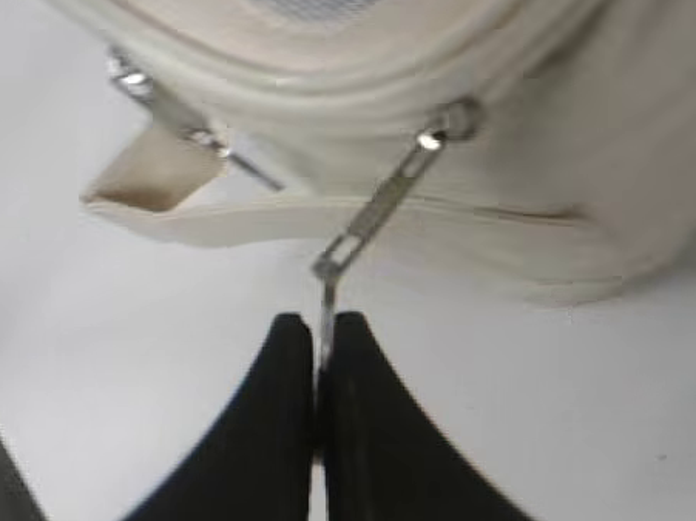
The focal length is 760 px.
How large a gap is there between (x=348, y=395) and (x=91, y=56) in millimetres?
239

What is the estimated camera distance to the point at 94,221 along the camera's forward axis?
26.7 centimetres

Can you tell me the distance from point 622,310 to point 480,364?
0.124 ft

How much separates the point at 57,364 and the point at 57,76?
0.115 meters

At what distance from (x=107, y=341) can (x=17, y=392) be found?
3.9 cm

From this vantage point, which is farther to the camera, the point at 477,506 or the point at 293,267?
the point at 293,267

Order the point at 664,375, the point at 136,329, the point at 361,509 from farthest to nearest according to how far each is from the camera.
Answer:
1. the point at 136,329
2. the point at 664,375
3. the point at 361,509

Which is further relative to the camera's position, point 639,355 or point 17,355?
point 17,355

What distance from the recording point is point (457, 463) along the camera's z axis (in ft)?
0.262

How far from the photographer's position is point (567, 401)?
0.191 metres

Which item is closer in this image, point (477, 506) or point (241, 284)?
point (477, 506)

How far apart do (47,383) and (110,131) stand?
92mm

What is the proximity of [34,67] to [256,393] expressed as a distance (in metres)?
0.254

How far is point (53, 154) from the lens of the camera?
283 mm

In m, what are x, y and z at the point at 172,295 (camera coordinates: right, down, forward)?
(-0.057, 0.011, 0.246)

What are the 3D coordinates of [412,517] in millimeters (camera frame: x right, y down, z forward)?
(6, 23, 70)

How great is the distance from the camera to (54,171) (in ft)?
0.921

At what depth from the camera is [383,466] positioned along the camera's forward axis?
0.079m

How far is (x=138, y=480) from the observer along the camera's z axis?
0.772 ft

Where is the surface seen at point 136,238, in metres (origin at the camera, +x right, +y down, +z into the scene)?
(-0.073, -0.008, 0.259)

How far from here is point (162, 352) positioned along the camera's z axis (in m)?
0.242

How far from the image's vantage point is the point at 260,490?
2.95 inches

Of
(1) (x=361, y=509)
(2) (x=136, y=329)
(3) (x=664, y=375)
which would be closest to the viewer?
(1) (x=361, y=509)
